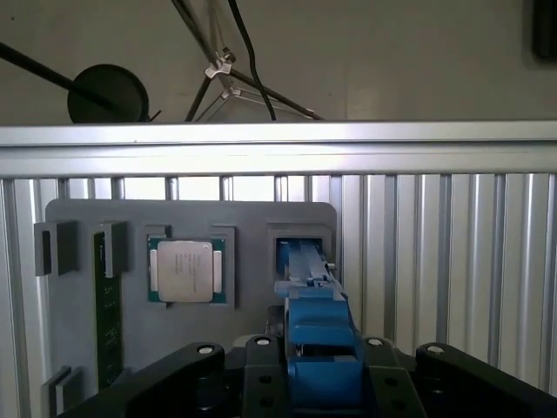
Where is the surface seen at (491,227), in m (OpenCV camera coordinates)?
(0.159, 0.010, 0.256)

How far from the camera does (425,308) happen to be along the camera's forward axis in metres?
0.257

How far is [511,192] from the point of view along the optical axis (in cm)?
25.5

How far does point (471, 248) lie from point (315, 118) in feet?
2.541

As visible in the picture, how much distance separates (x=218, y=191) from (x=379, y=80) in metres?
0.962

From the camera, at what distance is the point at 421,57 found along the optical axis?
1.053 m

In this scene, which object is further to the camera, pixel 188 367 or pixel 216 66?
pixel 216 66

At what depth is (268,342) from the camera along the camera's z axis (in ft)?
0.377

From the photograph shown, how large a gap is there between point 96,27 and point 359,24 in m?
0.801

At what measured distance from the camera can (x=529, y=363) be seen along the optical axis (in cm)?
25.9

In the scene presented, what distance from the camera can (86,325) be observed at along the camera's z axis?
0.243 metres

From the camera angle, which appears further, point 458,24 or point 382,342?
point 458,24

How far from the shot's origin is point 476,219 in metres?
0.255

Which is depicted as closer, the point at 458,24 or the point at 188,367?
the point at 188,367

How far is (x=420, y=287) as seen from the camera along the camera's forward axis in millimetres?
256

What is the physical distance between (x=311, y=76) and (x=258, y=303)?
947 millimetres

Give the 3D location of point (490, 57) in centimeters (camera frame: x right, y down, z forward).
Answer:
(65.6, -48.5, 105.4)

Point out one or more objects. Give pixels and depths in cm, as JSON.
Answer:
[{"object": "memory stick", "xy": [106, 295], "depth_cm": 23.1}]
